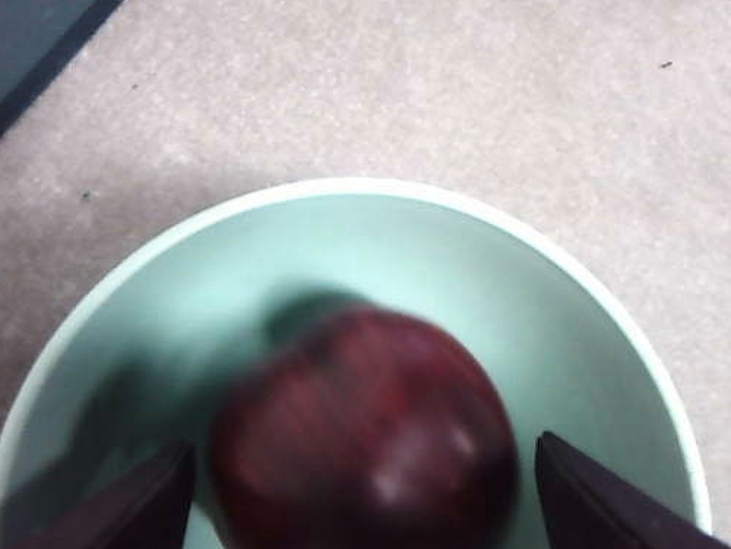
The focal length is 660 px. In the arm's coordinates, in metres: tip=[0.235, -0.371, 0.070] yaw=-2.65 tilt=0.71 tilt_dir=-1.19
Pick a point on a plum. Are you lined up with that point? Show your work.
Plum: pixel (364, 461)
Going straight down, the gripper lands at: (373, 455)
Error right in the image ≈ -0.004 m
Error up in the image ≈ -0.003 m
Image right, in the arm's axes = (cos(yaw), sin(yaw)) = (cos(-2.65), sin(-2.65)) = (-0.882, -0.472)
Image up, in the arm's axes = (-sin(yaw), cos(yaw)) = (0.472, -0.882)
Move = error right · image right + error up · image up = -0.004 · (-0.882, -0.472) + (-0.003) · (0.472, -0.882) = (0.002, 0.005) m
Target = tip + move = (0.235, -0.371) + (0.002, 0.005) = (0.237, -0.366) m
Distance to move = √(0.002² + 0.005²) = 0.005 m
Lined up (within 0.02 m)? 0.005 < 0.02, so yes
